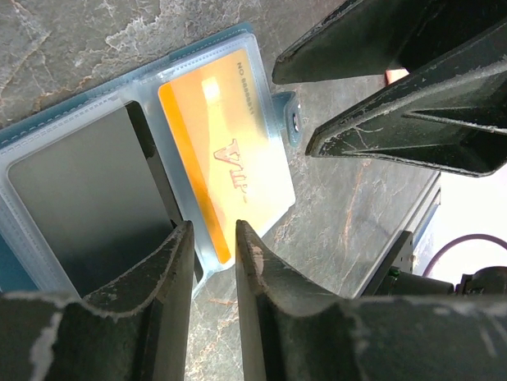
[INFO] end effector to the yellow-gold card axial: 1.1in
[INFO] the yellow-gold card lateral displacement: 0.5in to the right
